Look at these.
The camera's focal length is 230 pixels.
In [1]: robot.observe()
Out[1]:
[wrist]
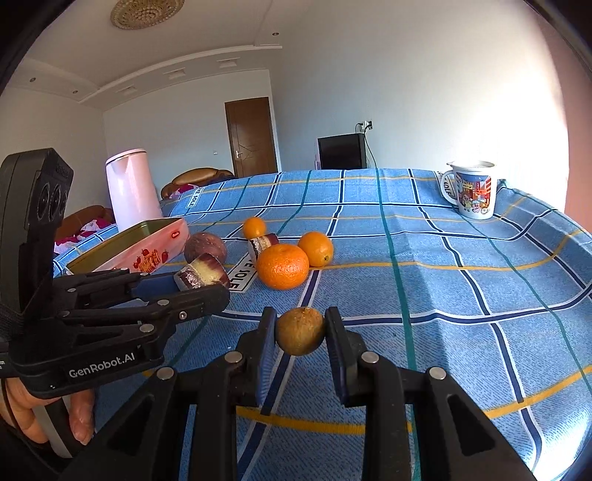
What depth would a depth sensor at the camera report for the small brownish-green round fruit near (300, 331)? 10.3cm
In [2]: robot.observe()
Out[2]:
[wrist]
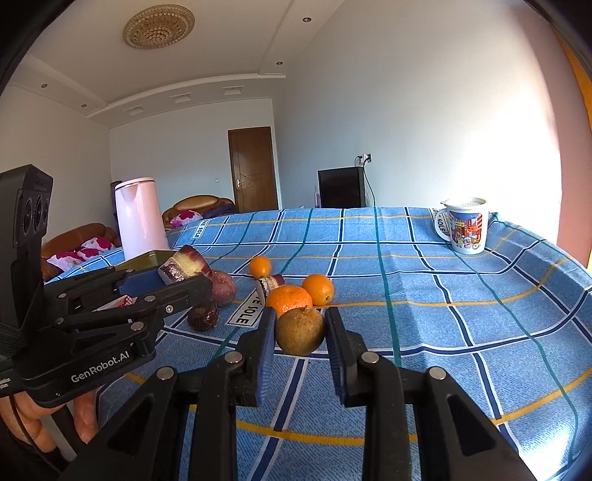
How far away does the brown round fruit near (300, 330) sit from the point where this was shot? 10.4cm
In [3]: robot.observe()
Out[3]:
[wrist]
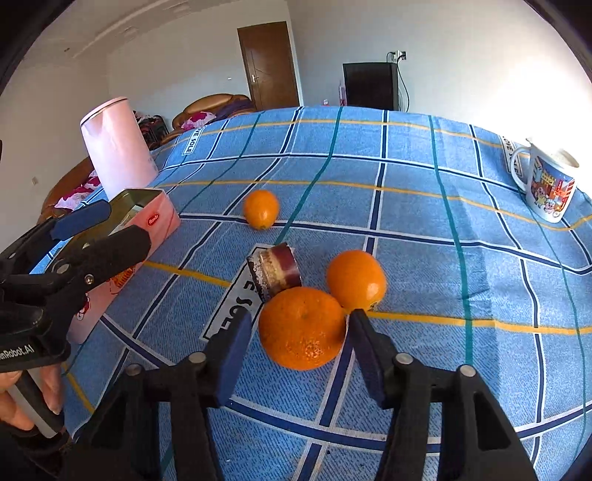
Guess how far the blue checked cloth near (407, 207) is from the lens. 20.8cm
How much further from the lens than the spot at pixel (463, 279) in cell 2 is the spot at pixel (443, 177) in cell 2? 81.0cm
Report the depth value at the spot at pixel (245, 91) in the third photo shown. 326.2cm
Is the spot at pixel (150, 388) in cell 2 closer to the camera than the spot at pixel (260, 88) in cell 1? yes
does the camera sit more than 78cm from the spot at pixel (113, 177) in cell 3 no
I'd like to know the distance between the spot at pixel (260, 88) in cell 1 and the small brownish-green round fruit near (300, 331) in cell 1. 495.1cm
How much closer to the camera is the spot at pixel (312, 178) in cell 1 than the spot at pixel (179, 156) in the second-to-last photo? 320.2cm
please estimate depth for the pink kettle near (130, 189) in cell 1 42.0cm
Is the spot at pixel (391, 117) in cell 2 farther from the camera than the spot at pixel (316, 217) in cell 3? yes
